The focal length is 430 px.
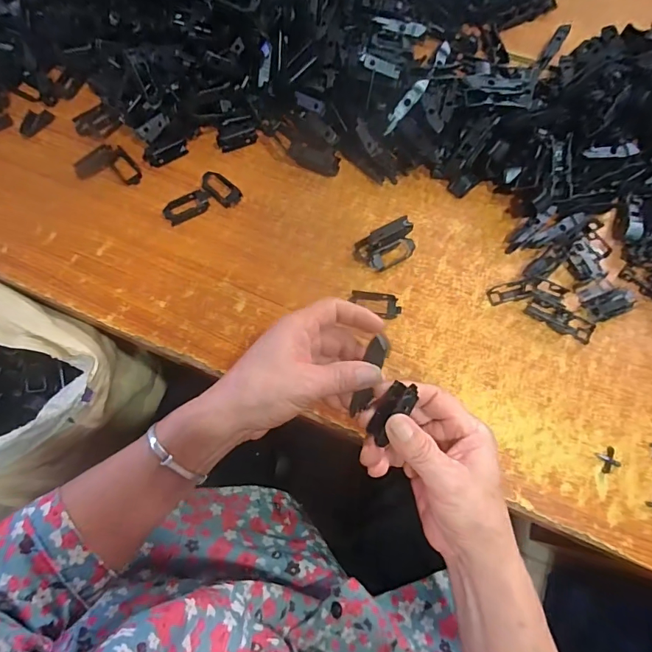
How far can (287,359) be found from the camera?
306mm

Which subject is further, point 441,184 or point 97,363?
point 441,184

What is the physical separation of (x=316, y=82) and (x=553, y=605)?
99.9cm

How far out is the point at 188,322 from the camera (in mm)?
412

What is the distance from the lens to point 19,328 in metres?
0.385

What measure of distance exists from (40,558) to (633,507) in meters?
0.456

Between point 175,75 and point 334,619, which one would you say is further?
point 175,75

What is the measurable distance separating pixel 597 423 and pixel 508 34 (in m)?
0.483

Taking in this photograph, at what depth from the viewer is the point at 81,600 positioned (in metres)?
0.280

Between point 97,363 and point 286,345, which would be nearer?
point 286,345

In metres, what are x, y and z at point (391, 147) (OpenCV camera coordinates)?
(0.069, -0.195, 0.480)

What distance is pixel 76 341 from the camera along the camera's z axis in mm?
387

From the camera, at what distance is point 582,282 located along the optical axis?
1.473 ft

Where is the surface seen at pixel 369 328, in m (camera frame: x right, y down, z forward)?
(0.033, 0.002, 0.348)

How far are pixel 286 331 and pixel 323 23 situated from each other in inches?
15.63

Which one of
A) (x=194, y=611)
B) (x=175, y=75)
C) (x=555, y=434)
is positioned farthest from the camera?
(x=175, y=75)

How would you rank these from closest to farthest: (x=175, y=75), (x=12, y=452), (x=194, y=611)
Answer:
(x=194, y=611)
(x=12, y=452)
(x=175, y=75)

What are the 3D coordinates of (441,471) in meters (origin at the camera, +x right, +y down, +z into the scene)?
(0.076, 0.099, 0.299)

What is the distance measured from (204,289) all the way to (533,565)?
89.1 centimetres

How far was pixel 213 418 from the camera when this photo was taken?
11.37 inches

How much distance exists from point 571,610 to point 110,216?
1.010 meters

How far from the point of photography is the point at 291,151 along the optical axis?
47.7 cm

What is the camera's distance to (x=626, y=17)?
591 millimetres
